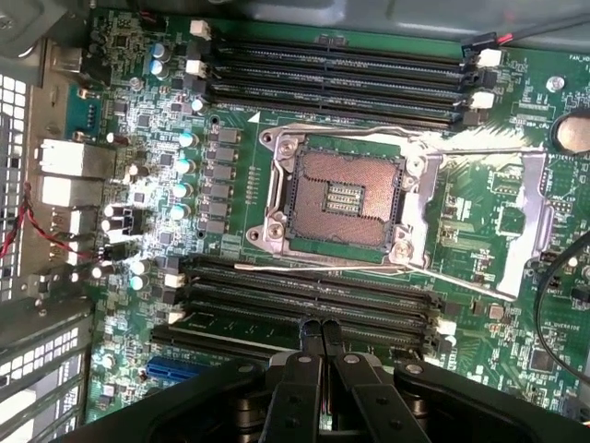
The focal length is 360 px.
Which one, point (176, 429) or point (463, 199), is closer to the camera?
point (176, 429)

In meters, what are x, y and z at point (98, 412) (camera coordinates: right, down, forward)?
(-0.126, 0.119, 0.230)

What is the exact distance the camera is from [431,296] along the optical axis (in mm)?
188

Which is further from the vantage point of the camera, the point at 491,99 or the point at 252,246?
the point at 252,246

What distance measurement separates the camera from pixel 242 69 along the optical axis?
7.97 inches

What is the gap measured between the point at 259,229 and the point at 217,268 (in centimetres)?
3.4

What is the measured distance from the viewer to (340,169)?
0.199 meters

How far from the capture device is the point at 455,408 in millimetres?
89

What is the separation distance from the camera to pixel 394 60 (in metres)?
0.191

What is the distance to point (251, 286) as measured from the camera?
207mm

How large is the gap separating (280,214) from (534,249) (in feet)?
0.397

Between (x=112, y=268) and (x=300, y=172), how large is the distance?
129 millimetres

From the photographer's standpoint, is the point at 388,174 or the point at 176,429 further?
the point at 388,174

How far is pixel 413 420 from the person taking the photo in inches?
2.94

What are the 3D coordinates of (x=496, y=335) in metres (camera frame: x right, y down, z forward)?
(0.111, 0.060, 0.198)

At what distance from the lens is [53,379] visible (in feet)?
0.659

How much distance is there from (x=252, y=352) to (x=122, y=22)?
0.675ft
